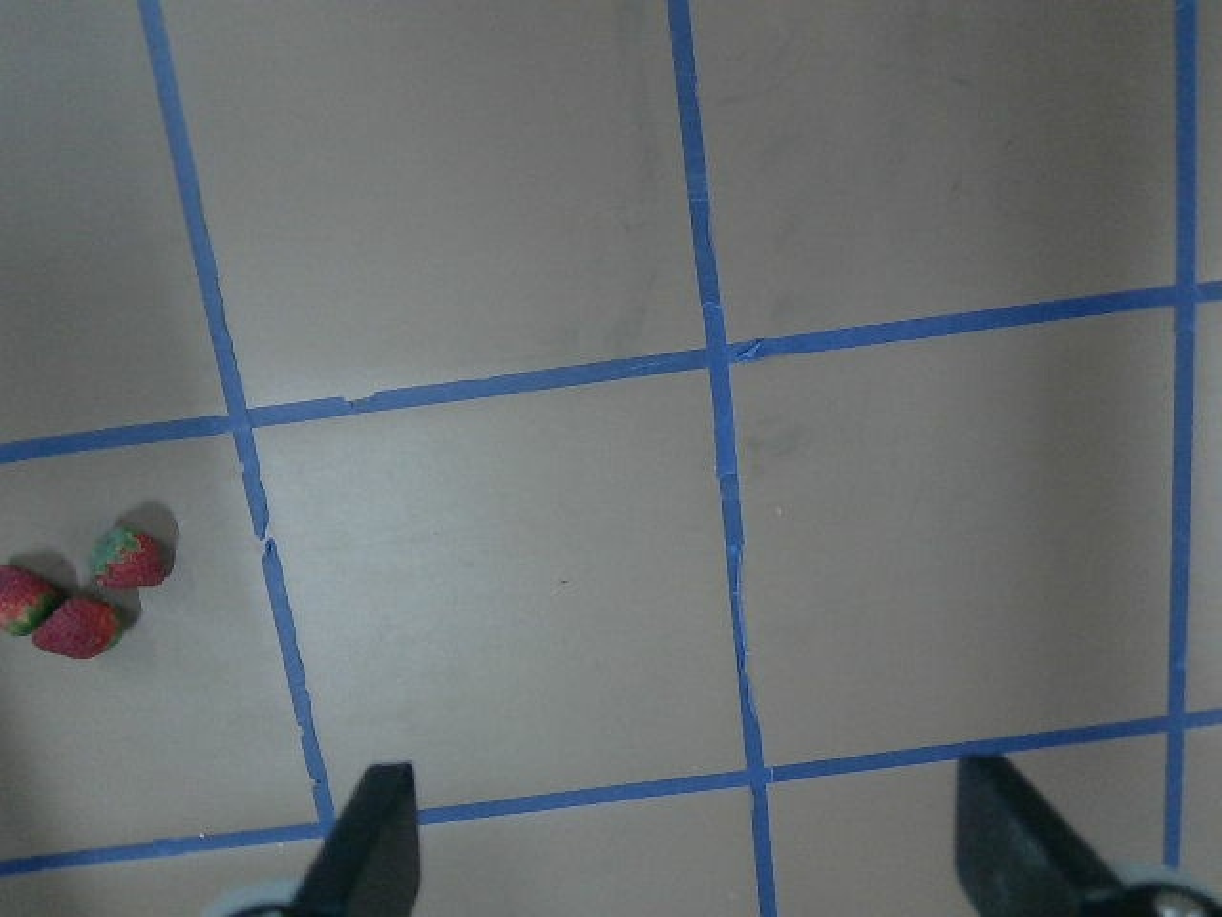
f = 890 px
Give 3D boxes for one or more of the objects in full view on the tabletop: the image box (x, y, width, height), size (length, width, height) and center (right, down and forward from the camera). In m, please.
1. red strawberry: [90, 527, 78, 61], [0.030, 0.029, 0.029], [-0.244, 0.048, 0.451] m
2. red strawberry: [32, 596, 90, 63], [0.032, 0.030, 0.029], [-0.271, 0.086, 0.459] m

